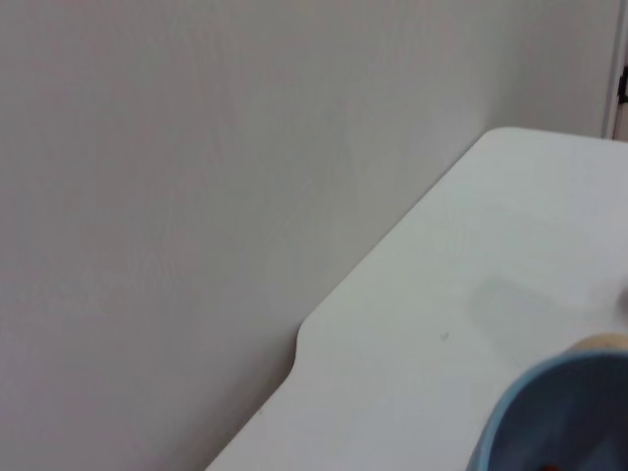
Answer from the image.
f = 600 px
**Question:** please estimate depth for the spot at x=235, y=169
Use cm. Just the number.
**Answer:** 35.3

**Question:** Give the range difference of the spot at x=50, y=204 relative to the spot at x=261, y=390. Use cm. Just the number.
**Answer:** -17.6

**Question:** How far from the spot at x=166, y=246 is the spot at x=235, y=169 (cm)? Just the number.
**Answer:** 6.3

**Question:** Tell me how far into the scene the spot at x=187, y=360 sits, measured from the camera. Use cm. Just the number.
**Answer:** 36.3

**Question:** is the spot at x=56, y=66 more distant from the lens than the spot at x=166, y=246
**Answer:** no

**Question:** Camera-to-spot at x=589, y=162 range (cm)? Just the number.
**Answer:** 60.2

